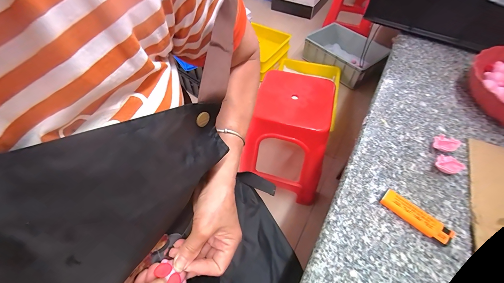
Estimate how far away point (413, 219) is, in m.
0.256
